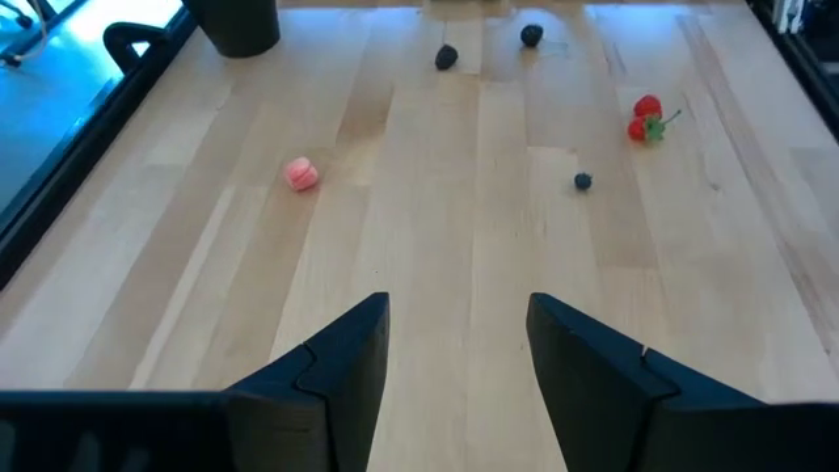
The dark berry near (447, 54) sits 43.3 cm from the gripper's fingertips.
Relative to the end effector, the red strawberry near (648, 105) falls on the right.
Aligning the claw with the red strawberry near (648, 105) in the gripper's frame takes 20.3 cm right and 3.9 cm up.
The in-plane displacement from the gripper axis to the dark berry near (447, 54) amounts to 1.6 cm right and 9.0 cm up.
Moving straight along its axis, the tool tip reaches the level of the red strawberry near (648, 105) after 32.6 cm.
